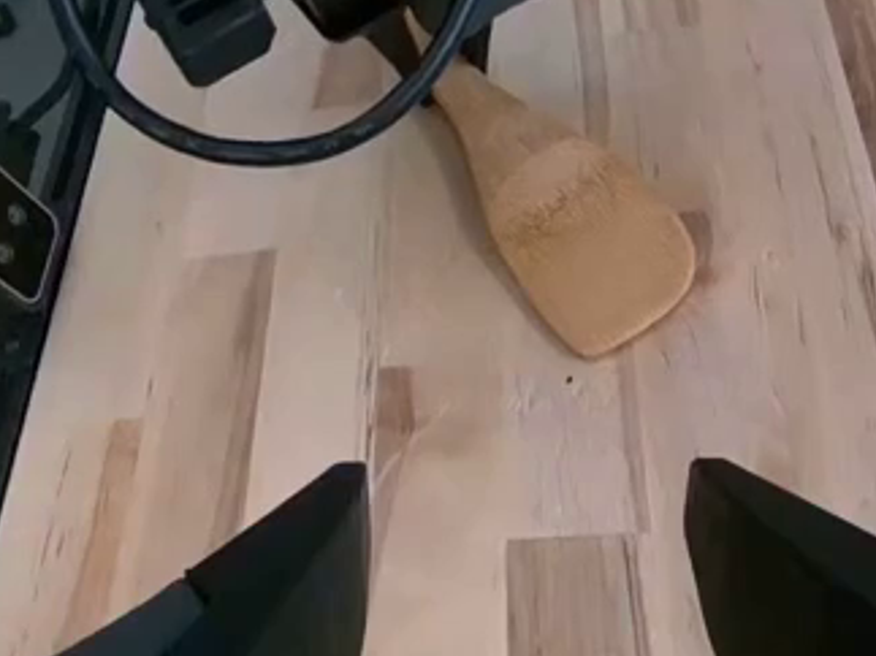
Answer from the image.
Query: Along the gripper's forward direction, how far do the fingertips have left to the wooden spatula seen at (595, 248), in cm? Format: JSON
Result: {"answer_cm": 20.5}
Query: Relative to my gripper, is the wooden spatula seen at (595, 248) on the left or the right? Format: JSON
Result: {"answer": "right"}
